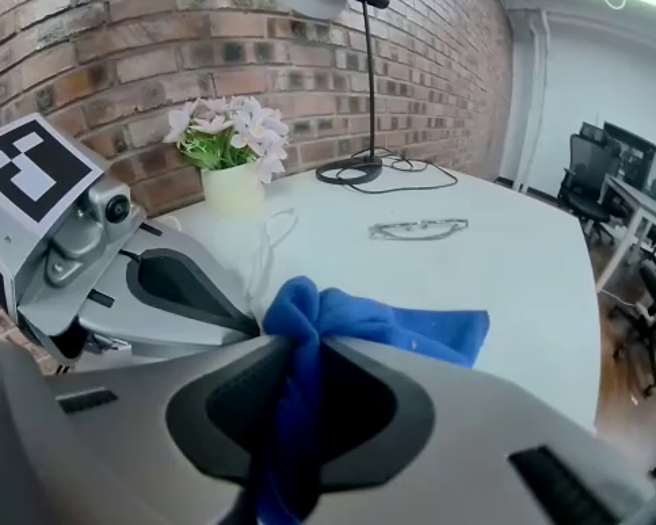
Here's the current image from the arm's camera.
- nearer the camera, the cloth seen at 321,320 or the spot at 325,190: the cloth seen at 321,320
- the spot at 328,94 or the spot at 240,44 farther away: the spot at 328,94
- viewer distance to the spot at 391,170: 49.2 cm
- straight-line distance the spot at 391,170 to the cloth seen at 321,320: 49.7 cm
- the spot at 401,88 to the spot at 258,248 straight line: 76.0 cm
